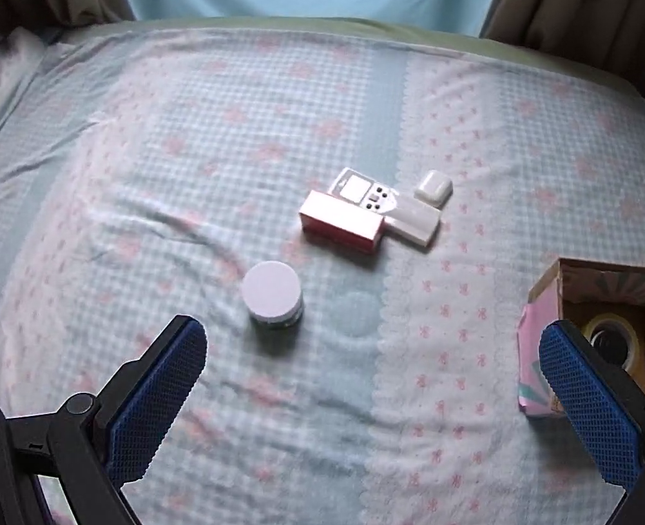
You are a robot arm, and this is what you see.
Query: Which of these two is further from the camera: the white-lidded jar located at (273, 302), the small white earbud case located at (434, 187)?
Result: small white earbud case
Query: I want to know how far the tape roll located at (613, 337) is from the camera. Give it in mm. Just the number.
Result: 380
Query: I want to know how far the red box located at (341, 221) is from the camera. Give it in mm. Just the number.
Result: 496
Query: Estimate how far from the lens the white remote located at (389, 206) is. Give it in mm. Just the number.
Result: 525
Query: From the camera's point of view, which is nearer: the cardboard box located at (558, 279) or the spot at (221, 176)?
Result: cardboard box located at (558, 279)
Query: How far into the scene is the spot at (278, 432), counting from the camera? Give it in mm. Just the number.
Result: 416
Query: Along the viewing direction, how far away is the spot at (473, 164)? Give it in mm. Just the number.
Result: 564
